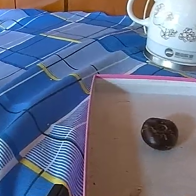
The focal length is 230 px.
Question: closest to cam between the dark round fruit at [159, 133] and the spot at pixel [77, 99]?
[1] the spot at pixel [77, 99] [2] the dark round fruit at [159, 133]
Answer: [2]

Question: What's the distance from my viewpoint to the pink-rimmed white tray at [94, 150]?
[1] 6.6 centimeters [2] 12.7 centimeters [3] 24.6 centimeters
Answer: [3]

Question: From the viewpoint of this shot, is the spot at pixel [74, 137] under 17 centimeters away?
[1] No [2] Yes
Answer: [1]

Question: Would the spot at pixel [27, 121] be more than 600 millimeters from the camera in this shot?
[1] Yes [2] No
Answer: [2]

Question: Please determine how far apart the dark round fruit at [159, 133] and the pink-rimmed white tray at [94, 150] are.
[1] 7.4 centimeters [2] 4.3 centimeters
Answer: [1]

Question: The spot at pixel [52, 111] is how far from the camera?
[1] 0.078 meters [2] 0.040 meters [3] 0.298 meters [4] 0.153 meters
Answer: [3]

